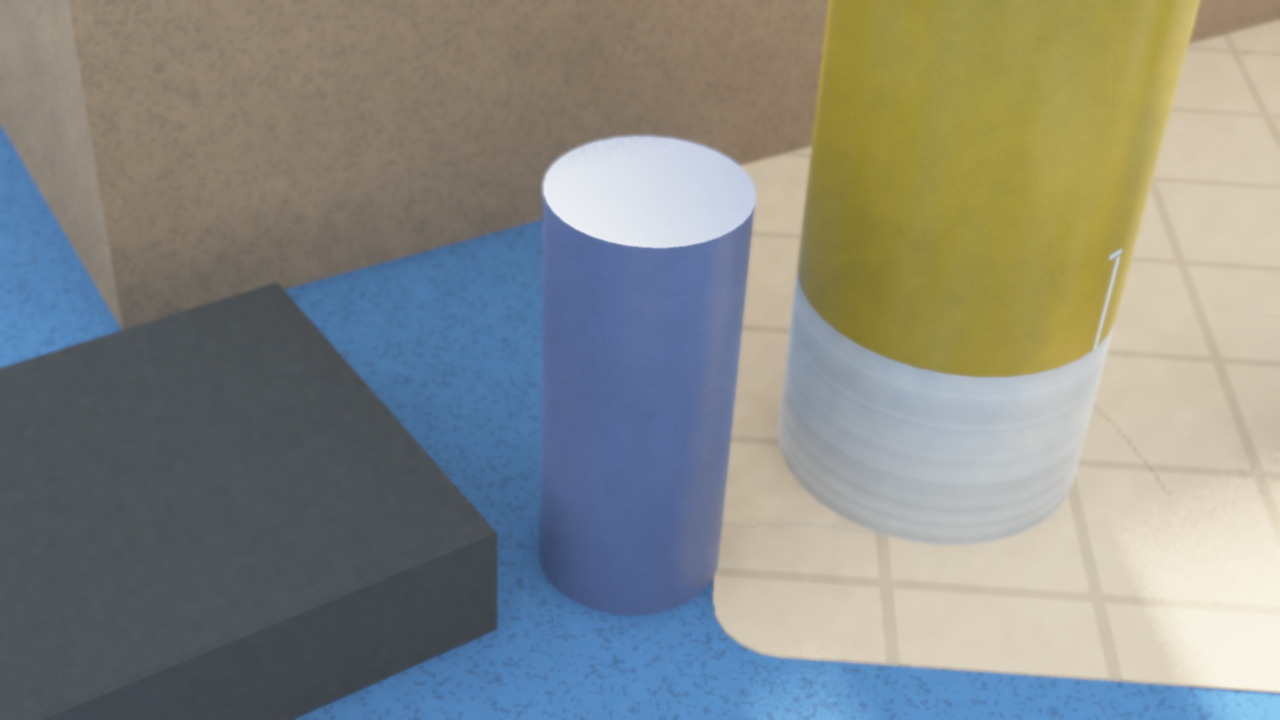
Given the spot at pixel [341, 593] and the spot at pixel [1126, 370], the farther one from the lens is the spot at pixel [1126, 370].
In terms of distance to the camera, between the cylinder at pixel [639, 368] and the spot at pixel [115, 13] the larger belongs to the spot at pixel [115, 13].
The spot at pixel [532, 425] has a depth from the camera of 34.7 cm.
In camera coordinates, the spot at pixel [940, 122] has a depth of 27.3 cm.
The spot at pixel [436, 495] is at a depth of 29.2 cm.
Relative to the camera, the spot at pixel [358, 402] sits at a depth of 31.1 cm.
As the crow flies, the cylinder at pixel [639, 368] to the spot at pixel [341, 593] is 6.0 cm.
